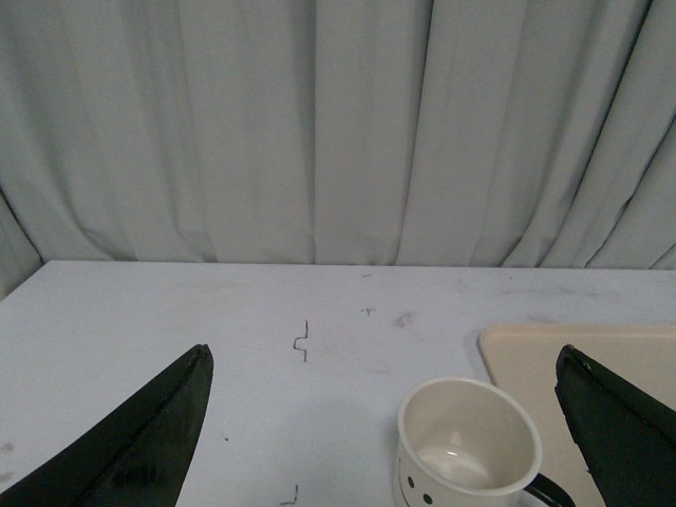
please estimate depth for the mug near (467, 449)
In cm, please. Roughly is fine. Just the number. 37
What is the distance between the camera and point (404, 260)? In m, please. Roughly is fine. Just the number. 0.61
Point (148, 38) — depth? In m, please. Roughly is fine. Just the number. 0.44
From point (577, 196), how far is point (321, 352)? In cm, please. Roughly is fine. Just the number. 39
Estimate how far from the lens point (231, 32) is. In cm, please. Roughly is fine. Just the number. 43
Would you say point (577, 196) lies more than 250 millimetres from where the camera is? yes
